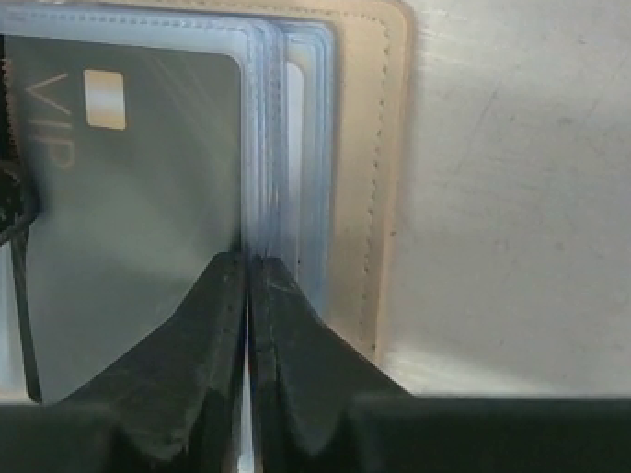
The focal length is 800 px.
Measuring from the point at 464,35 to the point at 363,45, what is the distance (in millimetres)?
18

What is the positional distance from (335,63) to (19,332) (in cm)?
9.4

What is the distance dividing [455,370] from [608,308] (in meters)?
0.032

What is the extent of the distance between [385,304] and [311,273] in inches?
0.67

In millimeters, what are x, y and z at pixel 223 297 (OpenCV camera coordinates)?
(-13, 9, 116)

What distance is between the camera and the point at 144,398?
0.080m

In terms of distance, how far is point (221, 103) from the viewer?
0.479 feet

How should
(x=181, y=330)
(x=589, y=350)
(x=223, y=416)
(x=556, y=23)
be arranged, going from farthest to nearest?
(x=589, y=350)
(x=556, y=23)
(x=181, y=330)
(x=223, y=416)

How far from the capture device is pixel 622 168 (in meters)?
0.142

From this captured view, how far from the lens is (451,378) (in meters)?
0.168

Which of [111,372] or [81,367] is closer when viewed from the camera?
[111,372]

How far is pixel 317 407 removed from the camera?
0.079 m

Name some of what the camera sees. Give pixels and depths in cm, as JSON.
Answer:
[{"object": "tan card holder", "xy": [387, 157], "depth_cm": 15.1}, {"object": "dark grey credit card", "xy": [131, 212], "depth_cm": 15.9}]

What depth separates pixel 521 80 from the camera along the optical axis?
14.0 centimetres

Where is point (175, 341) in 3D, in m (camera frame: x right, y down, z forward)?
(-0.017, 0.013, 0.098)

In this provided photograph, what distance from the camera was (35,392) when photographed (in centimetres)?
18.3

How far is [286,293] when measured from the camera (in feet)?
0.388

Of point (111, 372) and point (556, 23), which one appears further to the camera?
point (556, 23)
